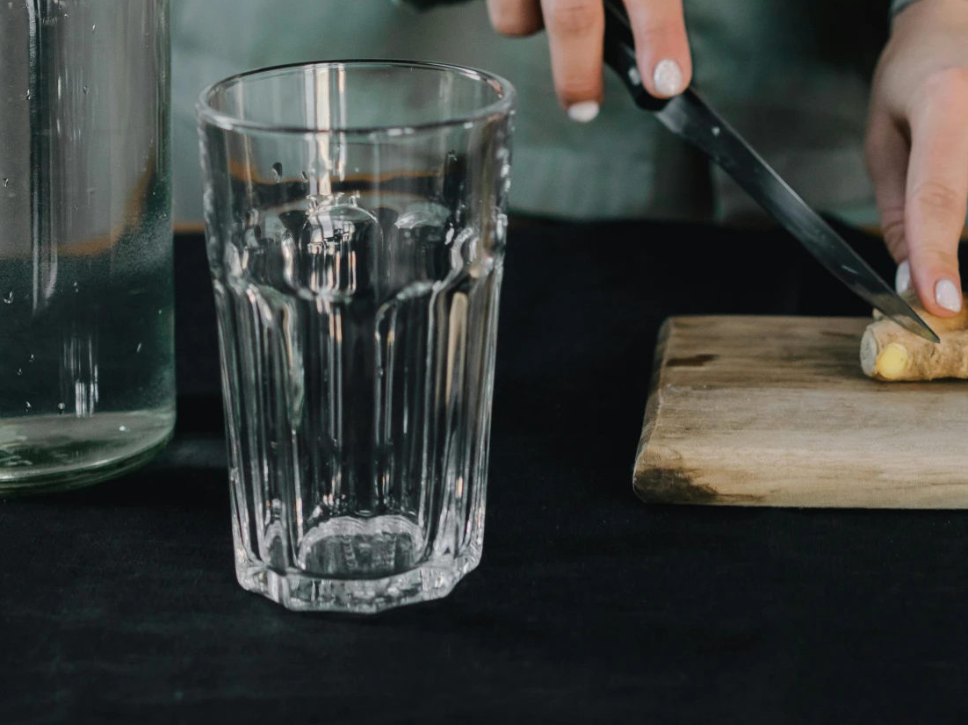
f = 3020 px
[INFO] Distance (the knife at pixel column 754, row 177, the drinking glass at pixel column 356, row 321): 22 cm.
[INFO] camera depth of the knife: 109 cm.
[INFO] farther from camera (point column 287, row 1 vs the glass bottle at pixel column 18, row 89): Point column 287, row 1.
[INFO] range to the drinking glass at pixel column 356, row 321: 91 cm.
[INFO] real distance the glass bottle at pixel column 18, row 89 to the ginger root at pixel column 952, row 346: 33 cm.
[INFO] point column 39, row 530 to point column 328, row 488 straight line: 10 cm.
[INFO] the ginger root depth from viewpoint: 105 cm.
